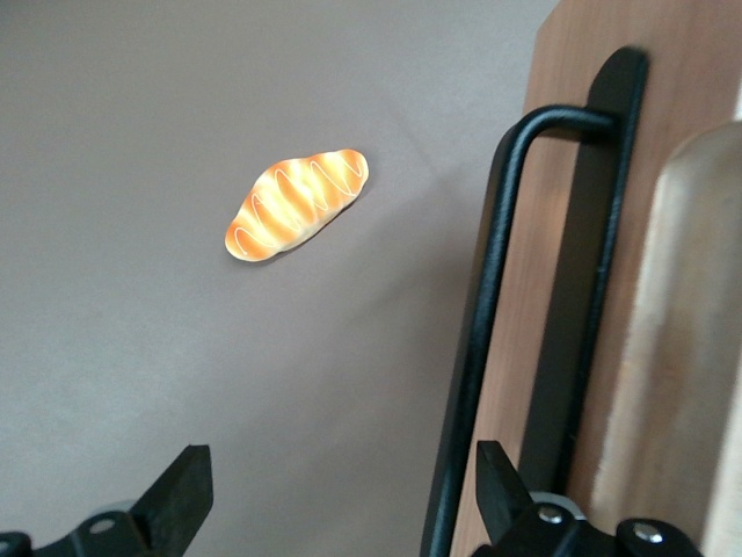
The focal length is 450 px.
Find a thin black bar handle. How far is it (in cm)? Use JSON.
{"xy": [558, 121], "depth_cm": 14.4}
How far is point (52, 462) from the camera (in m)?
0.393
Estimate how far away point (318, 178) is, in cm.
35.9
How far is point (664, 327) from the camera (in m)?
0.127
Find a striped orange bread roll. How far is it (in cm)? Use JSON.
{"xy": [299, 194], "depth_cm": 35.9}
